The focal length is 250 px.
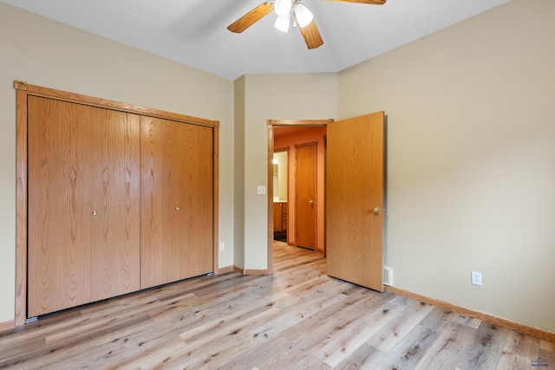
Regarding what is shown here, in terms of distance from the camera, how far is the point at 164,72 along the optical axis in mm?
2891

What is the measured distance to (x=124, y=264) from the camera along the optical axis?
2584mm

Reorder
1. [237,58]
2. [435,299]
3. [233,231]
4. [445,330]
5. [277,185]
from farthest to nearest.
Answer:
[277,185], [233,231], [237,58], [435,299], [445,330]

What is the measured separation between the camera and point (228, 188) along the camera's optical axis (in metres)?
3.44

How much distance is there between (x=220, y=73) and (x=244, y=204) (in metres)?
1.76

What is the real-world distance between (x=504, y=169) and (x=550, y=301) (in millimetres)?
1039

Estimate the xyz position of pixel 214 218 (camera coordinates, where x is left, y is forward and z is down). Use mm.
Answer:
(830, 3285, 446)

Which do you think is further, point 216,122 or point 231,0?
point 216,122

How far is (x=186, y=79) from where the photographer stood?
10.1ft

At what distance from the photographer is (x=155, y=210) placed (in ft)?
9.16

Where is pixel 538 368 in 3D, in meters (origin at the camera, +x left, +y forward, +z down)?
(-1.64, 1.56, 1.16)

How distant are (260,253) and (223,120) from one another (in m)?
1.86

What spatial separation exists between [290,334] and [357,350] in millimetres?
499

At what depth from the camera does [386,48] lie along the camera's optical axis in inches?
107

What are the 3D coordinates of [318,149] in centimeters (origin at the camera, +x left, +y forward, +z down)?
(-77, 464, -66)

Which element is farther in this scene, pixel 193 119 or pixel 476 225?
pixel 193 119

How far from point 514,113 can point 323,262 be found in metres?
2.83

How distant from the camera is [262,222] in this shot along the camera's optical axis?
330 cm

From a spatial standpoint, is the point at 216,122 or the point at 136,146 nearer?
the point at 136,146

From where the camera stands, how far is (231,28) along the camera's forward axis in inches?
74.6

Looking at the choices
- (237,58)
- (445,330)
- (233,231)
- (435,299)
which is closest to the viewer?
(445,330)

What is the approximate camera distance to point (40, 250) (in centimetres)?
215

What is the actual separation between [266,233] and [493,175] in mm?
2423
